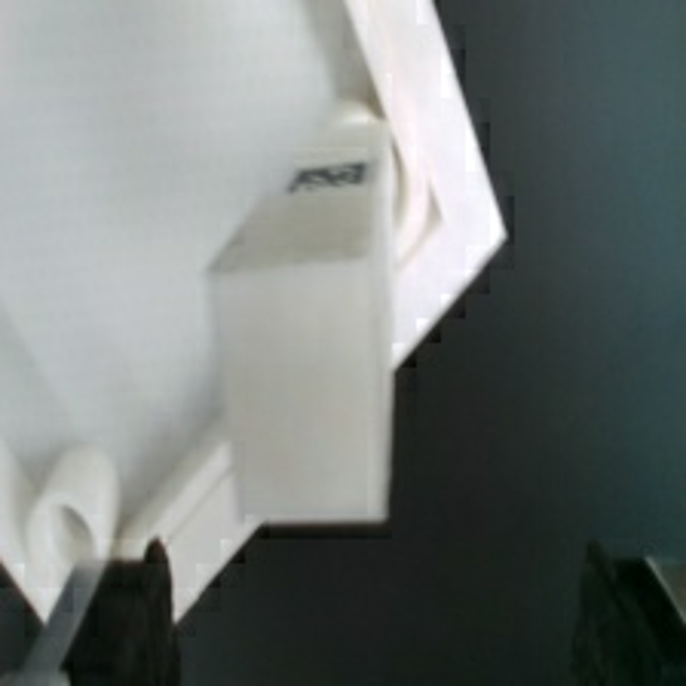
how far away is the spot at pixel (x=338, y=629) from the round socket @ (x=68, y=491)
(in millimetres)
About 155 millimeters.
Please tell me the depth of the spot at pixel (x=387, y=29) as seen from the camera. (in millimetres)
I'd estimate 187 millimeters.
The round socket @ (x=68, y=491) — depth? (in millimetres)
Somewhere near 227 millimeters.
Estimate depth: the spot at pixel (x=488, y=488). (in millimetres)
Estimated at 284 millimeters.
Estimate the camera's range to the spot at pixel (x=53, y=448). (in millimetres)
The camera is 242 millimeters from the spot at pixel (x=53, y=448).
So how far away from us is the spot at pixel (x=338, y=629) in this picture? (in millimetres)
It's about 297 millimeters away.
